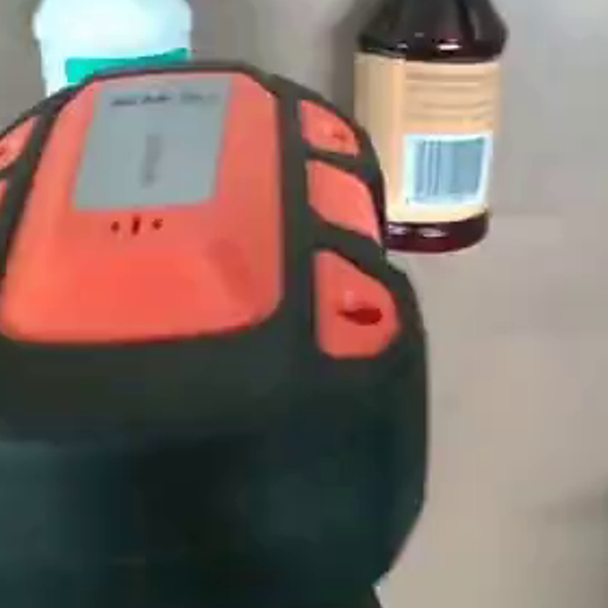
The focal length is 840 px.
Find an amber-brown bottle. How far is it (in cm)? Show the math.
Position in the image: (431, 42)
Endpoints: (357, 73), (498, 73)
Size in pixels = 498 - 357 = 141 px
True size ≈ 3.9 cm
Distance = focal length × true size / size in pixels = 840 × 3.9 / 141 = 23.2 cm
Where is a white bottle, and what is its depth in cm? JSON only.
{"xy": [111, 14], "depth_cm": 22.6}
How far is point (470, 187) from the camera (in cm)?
24.5
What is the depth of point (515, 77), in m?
0.27
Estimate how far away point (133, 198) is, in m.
0.10
